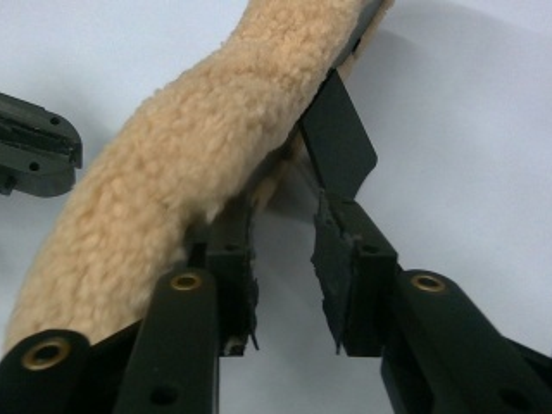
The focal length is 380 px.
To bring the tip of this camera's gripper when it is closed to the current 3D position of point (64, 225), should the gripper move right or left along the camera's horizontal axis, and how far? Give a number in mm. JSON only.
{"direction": "left", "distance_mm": 58}

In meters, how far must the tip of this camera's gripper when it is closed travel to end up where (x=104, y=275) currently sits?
0.05

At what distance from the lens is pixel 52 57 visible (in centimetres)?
28.9

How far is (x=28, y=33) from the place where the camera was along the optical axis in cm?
30.6

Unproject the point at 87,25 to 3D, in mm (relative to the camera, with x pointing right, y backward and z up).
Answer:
(-161, -306, 155)

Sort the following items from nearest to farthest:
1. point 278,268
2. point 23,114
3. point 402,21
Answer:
point 23,114 → point 278,268 → point 402,21

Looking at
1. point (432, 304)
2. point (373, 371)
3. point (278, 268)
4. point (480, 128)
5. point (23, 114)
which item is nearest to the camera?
point (432, 304)

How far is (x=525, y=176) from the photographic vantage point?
0.699ft

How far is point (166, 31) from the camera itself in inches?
11.56

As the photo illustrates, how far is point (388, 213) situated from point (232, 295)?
5.83 inches

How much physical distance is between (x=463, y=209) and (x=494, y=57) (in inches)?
4.76

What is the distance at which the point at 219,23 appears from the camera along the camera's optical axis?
0.965 feet

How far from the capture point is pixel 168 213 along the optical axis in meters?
0.10

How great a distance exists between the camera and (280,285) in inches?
7.51

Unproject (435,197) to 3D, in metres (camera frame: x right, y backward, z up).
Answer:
(0.086, -0.210, 0.005)

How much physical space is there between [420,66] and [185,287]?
243 mm

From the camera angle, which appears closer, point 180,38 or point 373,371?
point 373,371

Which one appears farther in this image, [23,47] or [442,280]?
[23,47]

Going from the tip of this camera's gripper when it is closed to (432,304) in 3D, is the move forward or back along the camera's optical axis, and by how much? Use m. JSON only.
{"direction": "back", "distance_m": 0.047}

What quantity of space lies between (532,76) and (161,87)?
0.800 feet

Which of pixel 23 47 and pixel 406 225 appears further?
pixel 23 47

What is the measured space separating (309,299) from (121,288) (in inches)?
4.56

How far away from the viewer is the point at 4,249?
8.22 inches

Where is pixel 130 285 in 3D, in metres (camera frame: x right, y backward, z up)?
(-0.034, -0.086, -0.019)

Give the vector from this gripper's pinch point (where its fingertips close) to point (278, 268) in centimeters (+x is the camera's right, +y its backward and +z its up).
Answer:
(0.1, -8.3, -2.5)

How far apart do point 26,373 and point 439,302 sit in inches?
2.62

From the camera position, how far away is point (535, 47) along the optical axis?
259 millimetres
